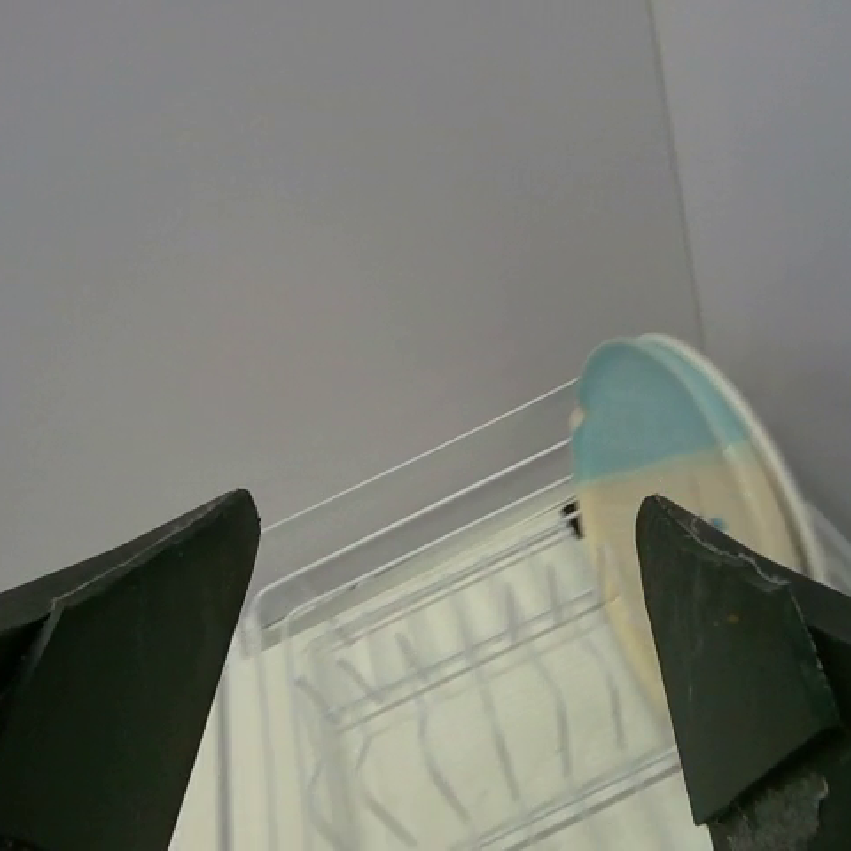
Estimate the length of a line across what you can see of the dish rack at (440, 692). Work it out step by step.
Real size: about 28.3 cm
Edge pixels: (214, 743), (607, 624)
Size in pixels = sqrt((607 - 214)^2 + (743 - 624)^2) = 411 px
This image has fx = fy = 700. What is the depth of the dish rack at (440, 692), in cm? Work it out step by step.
Distance from the camera = focal length * real size / size in pixels = 700 * 28.3 / 411 = 48.2 cm
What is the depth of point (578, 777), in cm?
38.3
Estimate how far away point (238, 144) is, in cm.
35.2
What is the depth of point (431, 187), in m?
0.398
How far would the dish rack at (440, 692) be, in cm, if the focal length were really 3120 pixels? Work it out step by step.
Distance from the camera = focal length * real size / size in pixels = 3120 * 28.3 / 411 = 214.8 cm
